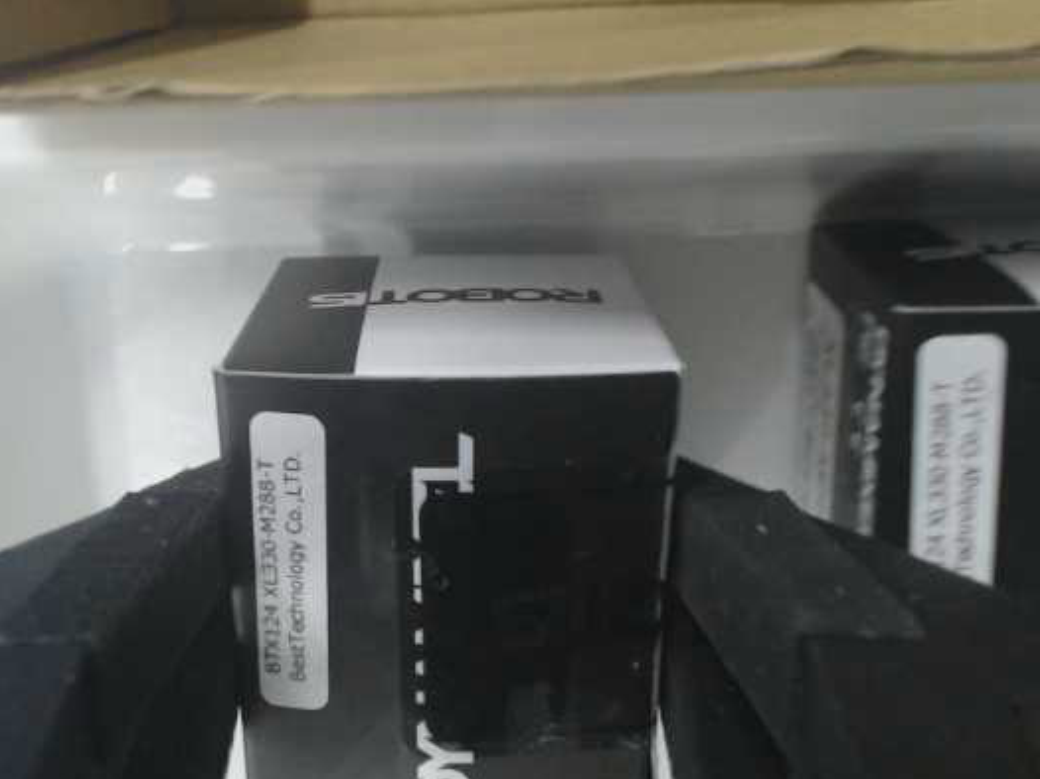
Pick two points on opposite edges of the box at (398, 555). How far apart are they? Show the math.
True size ≈ 4.3 cm
Endpoints: (234, 555), (661, 555)
Size in pixels = 661 - 234 = 427 px
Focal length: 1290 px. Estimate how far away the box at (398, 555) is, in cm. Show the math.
Distance from the camera = focal length × true size / size in pixels = 1290 × 4.3 / 427 = 13.0 cm
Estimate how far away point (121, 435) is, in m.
0.200
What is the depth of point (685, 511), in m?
0.130
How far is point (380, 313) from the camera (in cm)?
14.3
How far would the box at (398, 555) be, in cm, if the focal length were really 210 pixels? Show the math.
Distance from the camera = focal length × true size / size in pixels = 210 × 4.3 / 427 = 2.1 cm
